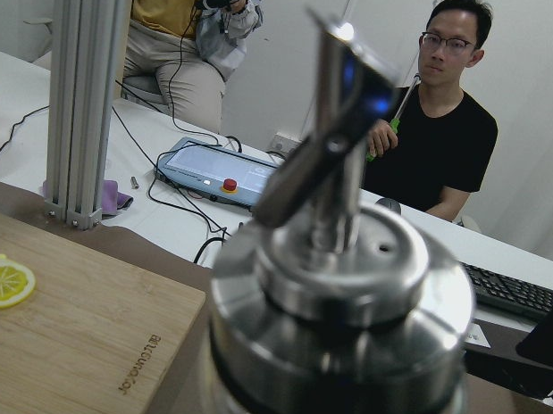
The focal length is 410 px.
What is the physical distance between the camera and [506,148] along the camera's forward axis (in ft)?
7.186

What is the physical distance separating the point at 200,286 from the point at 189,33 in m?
1.249

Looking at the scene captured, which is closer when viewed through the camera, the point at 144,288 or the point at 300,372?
the point at 300,372

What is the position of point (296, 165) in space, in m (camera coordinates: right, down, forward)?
(0.006, -0.013, 0.130)

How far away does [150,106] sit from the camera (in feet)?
4.274

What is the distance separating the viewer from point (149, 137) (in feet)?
3.511

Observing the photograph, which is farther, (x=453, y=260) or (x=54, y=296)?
(x=54, y=296)

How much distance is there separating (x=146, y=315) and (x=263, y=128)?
6.850 ft

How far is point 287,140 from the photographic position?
2.411m

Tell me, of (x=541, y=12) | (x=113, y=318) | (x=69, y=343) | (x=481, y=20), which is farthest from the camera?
(x=541, y=12)

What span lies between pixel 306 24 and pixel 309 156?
7.253ft

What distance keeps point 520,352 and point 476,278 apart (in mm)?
365

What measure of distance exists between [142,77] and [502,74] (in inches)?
67.15

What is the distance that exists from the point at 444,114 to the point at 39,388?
4.356 feet

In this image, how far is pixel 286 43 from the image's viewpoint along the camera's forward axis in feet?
7.175

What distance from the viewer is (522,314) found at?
2.800 feet

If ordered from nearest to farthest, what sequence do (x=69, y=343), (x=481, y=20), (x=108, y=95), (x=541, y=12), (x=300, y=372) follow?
1. (x=300, y=372)
2. (x=69, y=343)
3. (x=108, y=95)
4. (x=481, y=20)
5. (x=541, y=12)

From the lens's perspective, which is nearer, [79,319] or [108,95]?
[79,319]

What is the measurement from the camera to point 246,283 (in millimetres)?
145

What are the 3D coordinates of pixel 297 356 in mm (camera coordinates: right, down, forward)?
(6, 44, 123)

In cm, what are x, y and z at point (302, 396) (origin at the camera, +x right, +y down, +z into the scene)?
(0.8, 5.6, 12.2)

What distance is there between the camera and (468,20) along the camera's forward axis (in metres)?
1.203

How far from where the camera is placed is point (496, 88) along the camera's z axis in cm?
207.4
